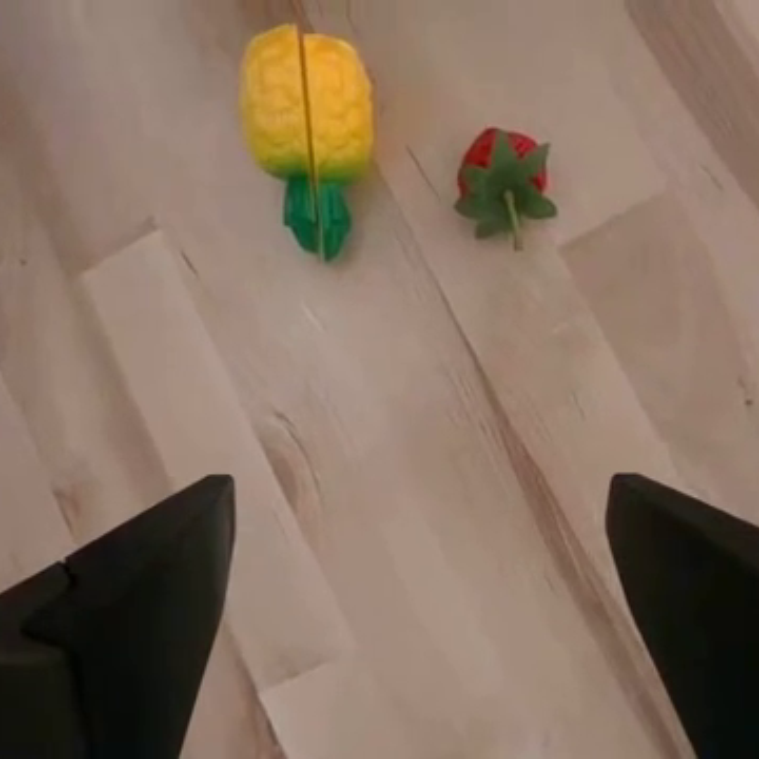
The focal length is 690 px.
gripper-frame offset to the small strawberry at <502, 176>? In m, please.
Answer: Move 0.036 m right, 0.040 m up and 0.152 m forward.
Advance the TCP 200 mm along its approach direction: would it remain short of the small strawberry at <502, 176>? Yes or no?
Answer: no
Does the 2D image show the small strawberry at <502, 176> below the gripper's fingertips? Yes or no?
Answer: No.
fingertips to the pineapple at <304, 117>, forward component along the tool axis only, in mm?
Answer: The pineapple at <304, 117> is 157 mm ahead.
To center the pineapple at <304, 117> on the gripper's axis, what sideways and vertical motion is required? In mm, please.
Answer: Aligning the claw with the pineapple at <304, 117> in the gripper frame takes 33 mm left and 59 mm up.
